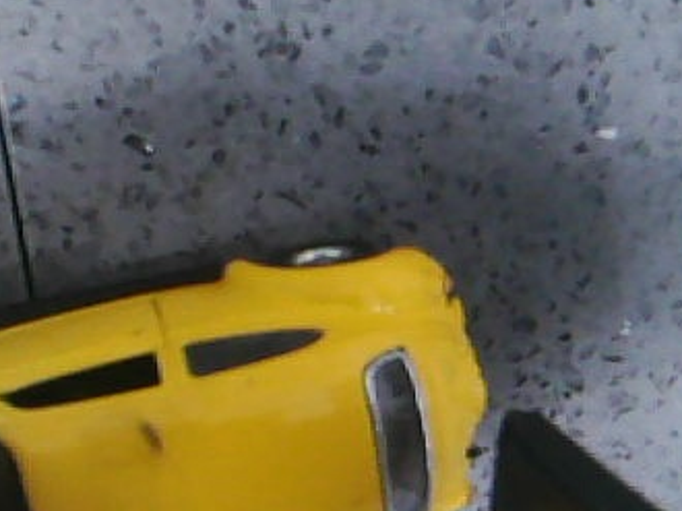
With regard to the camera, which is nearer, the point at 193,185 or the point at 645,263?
the point at 193,185

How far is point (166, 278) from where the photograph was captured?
0.151 m

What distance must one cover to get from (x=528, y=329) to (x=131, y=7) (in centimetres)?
8.2

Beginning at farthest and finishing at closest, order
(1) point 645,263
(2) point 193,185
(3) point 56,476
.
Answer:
(1) point 645,263, (2) point 193,185, (3) point 56,476

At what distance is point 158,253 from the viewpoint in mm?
152

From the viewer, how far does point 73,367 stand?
116 millimetres

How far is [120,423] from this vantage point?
112 mm

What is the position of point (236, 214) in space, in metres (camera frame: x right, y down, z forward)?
(-0.016, -0.006, 0.154)

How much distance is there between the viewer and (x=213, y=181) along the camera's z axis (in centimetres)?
15.2

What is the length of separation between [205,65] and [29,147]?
0.093 feet

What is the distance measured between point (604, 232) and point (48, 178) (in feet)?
0.293

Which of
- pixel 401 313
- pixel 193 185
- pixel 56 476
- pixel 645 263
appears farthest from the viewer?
pixel 645 263

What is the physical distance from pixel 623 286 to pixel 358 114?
0.177ft

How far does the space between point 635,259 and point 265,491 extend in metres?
0.086

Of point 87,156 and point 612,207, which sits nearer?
point 87,156

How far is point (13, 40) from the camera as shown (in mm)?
140

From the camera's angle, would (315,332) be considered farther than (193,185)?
No

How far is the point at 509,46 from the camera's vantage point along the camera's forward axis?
6.33 inches

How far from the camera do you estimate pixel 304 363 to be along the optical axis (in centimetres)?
11.9

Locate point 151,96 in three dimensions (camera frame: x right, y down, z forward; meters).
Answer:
(-0.028, -0.023, 0.147)

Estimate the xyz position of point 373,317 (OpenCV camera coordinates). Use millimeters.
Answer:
(4, 8, 127)

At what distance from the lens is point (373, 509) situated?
0.120m
